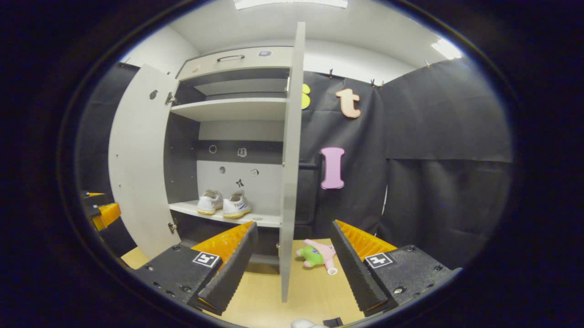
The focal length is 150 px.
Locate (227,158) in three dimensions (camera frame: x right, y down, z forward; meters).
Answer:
(-0.328, -0.052, 0.687)

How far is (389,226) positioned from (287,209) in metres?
1.11

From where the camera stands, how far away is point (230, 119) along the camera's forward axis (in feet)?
2.03

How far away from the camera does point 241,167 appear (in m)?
0.70

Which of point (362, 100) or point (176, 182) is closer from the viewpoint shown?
point (176, 182)

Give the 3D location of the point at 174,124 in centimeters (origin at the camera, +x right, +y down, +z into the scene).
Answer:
(-48.5, -20.2, 42.7)

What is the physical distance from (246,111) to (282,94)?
0.871 ft

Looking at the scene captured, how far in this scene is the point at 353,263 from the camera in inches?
2.81

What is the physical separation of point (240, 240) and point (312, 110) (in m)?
1.00

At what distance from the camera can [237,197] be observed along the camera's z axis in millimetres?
545

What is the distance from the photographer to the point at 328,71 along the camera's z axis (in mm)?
901

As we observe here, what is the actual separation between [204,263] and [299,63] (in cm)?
25.6

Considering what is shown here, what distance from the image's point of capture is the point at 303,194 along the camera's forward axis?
3.106ft

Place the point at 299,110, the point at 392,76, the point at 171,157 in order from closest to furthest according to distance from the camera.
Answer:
1. the point at 299,110
2. the point at 171,157
3. the point at 392,76

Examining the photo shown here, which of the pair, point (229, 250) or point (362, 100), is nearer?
point (229, 250)

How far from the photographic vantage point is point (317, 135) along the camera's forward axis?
0.94 metres

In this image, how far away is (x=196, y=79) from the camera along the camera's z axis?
381mm

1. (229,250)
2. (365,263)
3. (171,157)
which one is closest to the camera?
(365,263)

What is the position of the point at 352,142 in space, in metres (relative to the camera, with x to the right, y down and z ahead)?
(0.408, -0.193, 0.923)

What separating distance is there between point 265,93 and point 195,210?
695 millimetres

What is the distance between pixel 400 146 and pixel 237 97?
103.7 centimetres

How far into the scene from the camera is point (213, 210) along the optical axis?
455 mm

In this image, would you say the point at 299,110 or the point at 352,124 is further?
the point at 352,124
